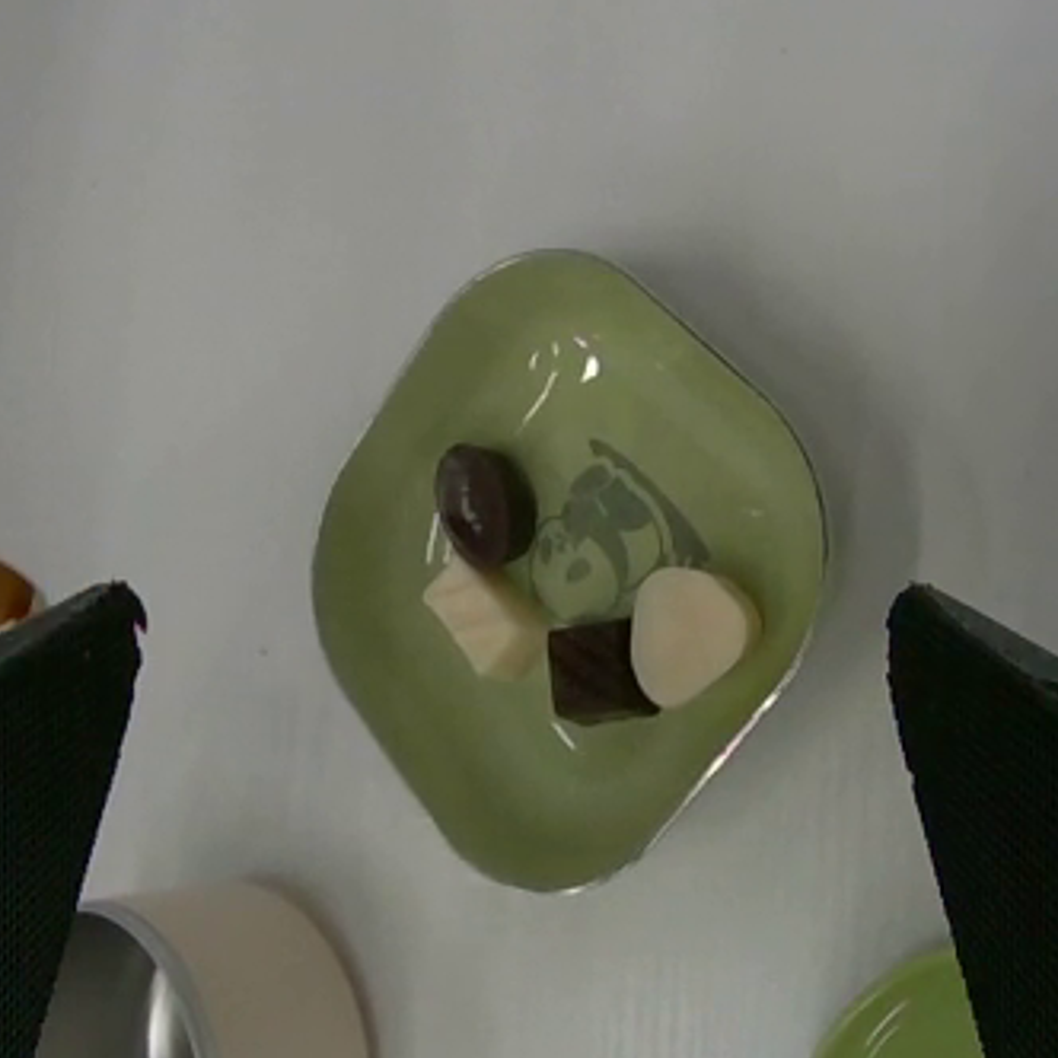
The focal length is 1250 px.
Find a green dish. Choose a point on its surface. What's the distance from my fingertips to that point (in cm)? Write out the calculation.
Where the fingertips would meet: pixel (503, 608), depth ≈ 14.9 cm
Green dish: pixel (658, 460), depth ≈ 33.7 cm
Ahead = object depth - fingertip depth = 33.7 - 14.9 = 18.8 cm
Right of the fingertips ≈ 3.7 cm
Down from the fingertips ≈ -1.4 cm
Total distance = √(ahead² + right² + down²) = √(18.8² + 3.7² + (-1.4)²) = 19.2 cm
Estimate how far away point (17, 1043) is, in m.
0.116
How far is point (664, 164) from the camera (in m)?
0.354
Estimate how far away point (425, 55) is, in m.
0.419
